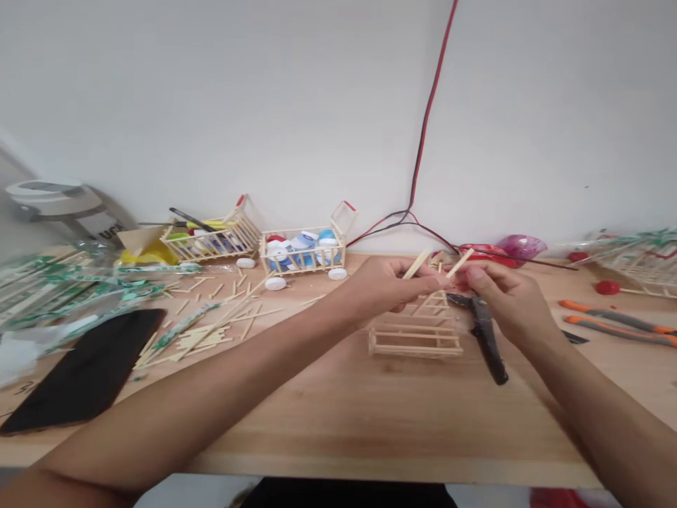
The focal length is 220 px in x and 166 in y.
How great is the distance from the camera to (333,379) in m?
0.267

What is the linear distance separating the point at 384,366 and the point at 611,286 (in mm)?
424

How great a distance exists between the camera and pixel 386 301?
187 millimetres

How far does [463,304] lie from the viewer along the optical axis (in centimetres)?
33.9

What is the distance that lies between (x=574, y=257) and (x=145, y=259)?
81.9cm

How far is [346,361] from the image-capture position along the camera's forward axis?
28.2 cm

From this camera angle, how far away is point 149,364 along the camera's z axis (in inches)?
11.45

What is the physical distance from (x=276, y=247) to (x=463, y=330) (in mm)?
331

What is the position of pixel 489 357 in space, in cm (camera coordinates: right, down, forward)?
(19.0, 17.2, 26.2)

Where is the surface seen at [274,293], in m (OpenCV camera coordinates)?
(-0.105, 0.088, 0.388)

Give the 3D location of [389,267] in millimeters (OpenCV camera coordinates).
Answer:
(51, 17, 214)

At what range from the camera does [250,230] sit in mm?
424

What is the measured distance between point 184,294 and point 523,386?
1.670 ft

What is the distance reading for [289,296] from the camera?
38.4 cm

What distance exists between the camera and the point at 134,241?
0.395 m

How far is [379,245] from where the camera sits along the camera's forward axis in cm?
49.8
